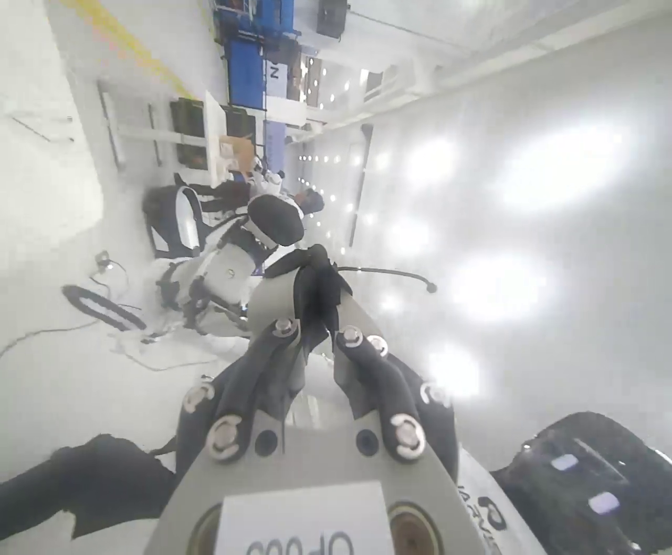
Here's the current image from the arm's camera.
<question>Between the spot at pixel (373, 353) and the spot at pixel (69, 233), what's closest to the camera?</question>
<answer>the spot at pixel (373, 353)</answer>
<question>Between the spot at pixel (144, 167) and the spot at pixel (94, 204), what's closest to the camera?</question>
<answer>the spot at pixel (94, 204)</answer>
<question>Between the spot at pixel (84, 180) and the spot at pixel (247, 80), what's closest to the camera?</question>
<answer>the spot at pixel (84, 180)</answer>
